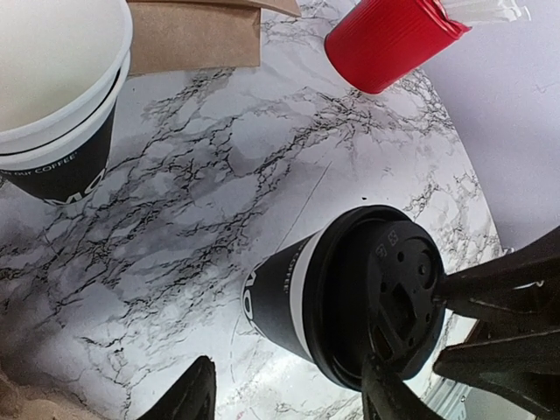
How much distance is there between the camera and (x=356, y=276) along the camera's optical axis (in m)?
0.105

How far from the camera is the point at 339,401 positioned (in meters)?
0.226

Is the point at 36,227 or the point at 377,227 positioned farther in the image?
the point at 36,227

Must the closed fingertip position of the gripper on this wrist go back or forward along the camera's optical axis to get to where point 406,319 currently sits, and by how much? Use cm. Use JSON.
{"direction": "forward", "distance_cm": 2.3}

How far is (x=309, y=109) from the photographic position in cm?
28.6

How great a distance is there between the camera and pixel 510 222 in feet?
1.569

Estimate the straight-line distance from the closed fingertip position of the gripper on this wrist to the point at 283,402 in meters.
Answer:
0.146

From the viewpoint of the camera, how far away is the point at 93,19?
0.246 feet

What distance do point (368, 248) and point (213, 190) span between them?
0.473 feet

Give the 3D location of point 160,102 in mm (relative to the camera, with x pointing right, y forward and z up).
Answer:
(-100, 212, 91)

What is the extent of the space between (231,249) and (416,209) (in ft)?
0.765

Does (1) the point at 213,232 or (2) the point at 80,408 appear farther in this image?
(1) the point at 213,232

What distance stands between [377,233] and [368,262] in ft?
0.049

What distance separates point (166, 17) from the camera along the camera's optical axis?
187mm

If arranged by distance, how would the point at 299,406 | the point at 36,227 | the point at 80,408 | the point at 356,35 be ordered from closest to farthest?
the point at 80,408 < the point at 36,227 < the point at 299,406 < the point at 356,35

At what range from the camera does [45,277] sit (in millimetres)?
146

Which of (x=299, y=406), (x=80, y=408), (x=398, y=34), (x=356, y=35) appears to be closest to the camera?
(x=80, y=408)

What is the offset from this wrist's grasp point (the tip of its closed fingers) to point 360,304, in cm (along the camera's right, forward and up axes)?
(2.6, 0.7, 2.1)

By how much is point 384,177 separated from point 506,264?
249 mm

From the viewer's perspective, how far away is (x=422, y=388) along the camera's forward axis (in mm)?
279

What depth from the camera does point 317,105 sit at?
0.961ft

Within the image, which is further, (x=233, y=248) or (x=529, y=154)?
(x=529, y=154)

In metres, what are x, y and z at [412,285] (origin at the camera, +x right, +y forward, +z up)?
(0.056, 0.119, -0.031)

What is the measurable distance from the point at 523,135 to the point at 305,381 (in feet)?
1.769

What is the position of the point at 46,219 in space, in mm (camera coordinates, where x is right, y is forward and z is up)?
(-160, 154, -2)

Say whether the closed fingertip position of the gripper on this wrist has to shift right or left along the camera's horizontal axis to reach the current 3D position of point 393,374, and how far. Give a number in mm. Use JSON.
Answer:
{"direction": "right", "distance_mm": 31}

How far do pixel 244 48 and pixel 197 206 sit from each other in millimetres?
157
